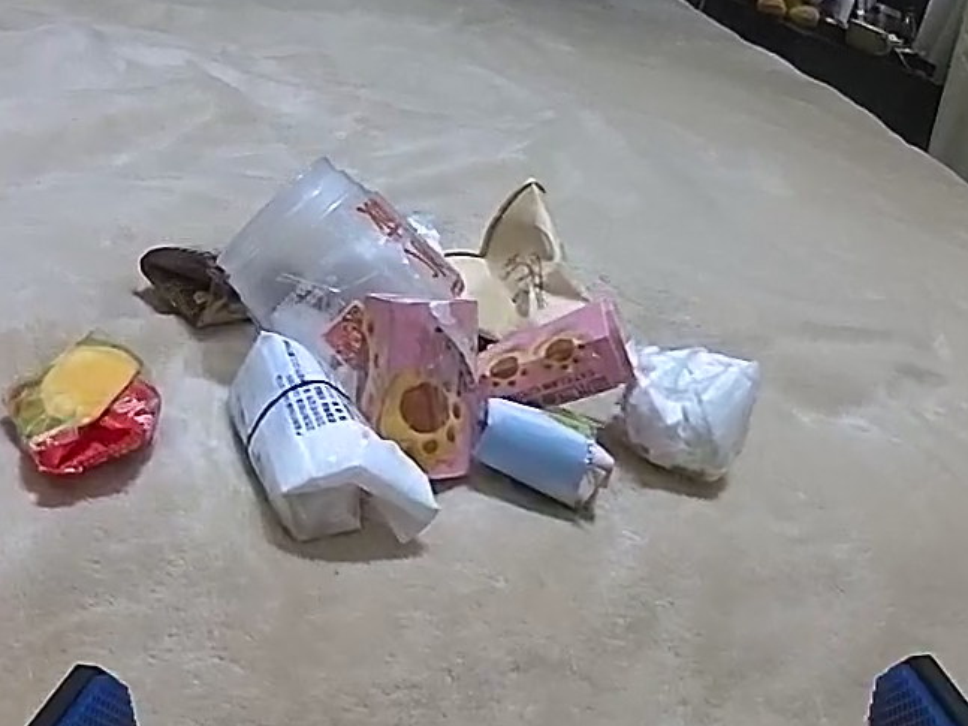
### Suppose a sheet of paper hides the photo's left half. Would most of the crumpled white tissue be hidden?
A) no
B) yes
A

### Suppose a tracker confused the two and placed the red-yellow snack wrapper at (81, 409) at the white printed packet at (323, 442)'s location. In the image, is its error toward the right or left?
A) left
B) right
B

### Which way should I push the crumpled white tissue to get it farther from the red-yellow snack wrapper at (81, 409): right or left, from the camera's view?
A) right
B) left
A

